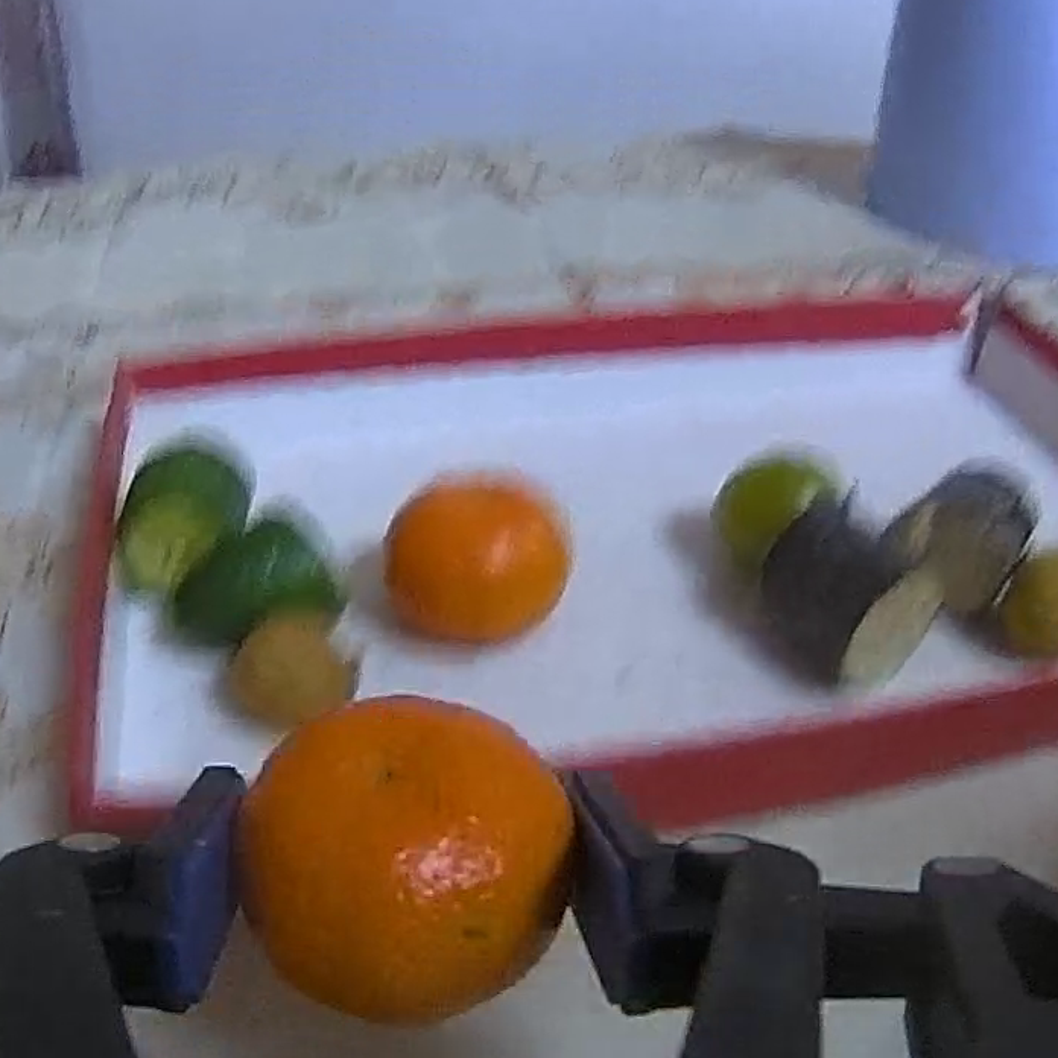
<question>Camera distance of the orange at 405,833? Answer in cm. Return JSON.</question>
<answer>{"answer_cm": 12.2}</answer>
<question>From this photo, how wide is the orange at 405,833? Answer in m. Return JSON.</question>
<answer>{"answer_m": 0.038}</answer>
